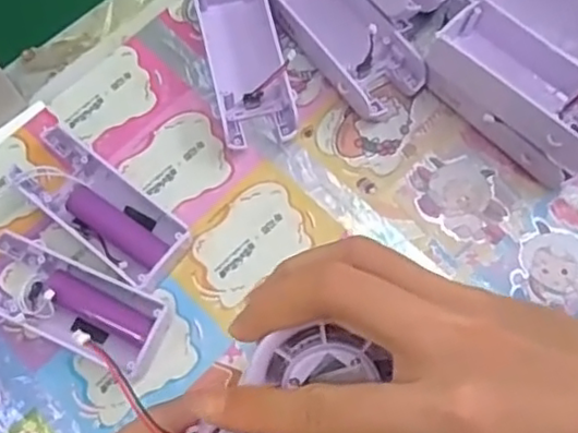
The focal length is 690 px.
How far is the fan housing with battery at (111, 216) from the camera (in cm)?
39.7
